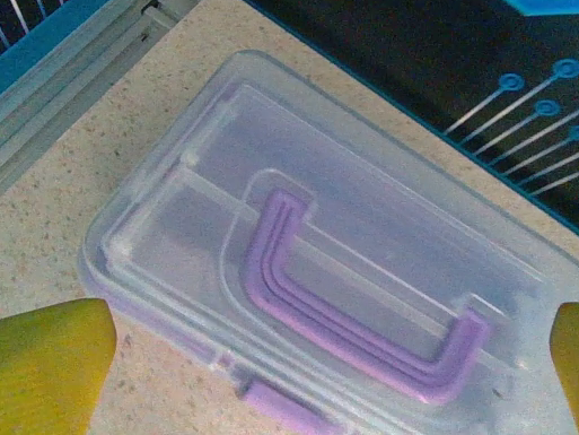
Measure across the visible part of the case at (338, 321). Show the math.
True size ~ 15.8 cm
Edges: (276, 415), (440, 170)
Apparent size = sqrt((440 - 276)**2 + (415 - 170)**2) = 295 px
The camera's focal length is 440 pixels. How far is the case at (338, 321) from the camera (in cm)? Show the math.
Distance from the camera = focal length * true size / apparent size = 440 * 15.8 / 295 = 23.6 cm
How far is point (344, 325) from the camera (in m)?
0.21
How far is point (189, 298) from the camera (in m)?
0.21
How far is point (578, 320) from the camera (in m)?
0.08
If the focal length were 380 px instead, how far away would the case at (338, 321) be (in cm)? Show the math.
Distance from the camera = focal length * true size / apparent size = 380 * 15.8 / 295 = 20.4 cm
